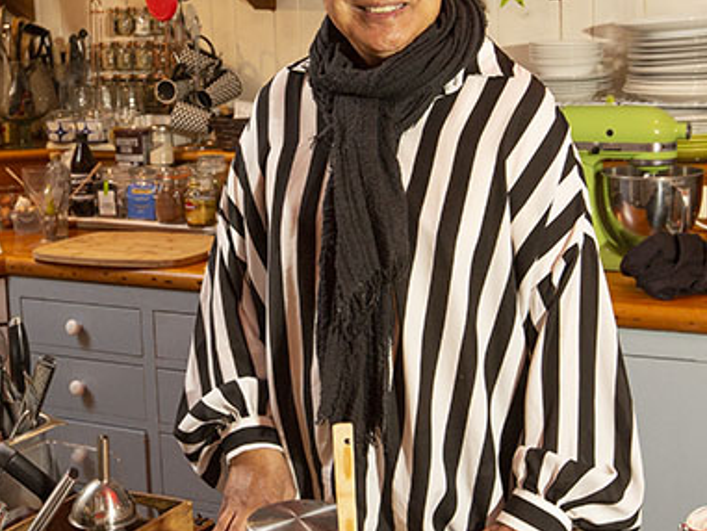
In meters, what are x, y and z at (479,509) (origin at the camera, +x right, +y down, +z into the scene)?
(0.17, 0.33, 1.67)

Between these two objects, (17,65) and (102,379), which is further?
(17,65)

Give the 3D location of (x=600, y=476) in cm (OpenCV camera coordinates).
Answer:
(30, 26, 154)

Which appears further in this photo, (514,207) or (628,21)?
(628,21)

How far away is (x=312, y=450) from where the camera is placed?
1.80 m

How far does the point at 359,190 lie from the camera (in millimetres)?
1648

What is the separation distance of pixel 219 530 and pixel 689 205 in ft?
5.65

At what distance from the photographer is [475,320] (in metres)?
1.64

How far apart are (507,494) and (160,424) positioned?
71.3 inches

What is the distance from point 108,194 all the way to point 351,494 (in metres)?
2.92

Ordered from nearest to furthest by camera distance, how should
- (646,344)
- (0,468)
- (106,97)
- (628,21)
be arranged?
(0,468) < (646,344) < (628,21) < (106,97)

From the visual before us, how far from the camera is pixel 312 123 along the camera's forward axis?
1.78m

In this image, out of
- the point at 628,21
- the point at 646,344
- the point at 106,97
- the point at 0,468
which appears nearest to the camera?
the point at 0,468

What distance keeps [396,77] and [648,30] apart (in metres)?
1.70

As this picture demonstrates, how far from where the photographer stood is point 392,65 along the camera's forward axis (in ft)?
5.37

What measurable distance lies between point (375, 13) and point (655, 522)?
5.07 ft

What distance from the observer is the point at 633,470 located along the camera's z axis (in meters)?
1.58

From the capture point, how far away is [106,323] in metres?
3.37

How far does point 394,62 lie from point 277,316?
15.8 inches

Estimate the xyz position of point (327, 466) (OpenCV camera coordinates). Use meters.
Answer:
(-0.04, 0.27, 1.70)

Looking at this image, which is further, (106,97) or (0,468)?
(106,97)

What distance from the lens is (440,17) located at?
5.50ft

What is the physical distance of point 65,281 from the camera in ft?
11.2
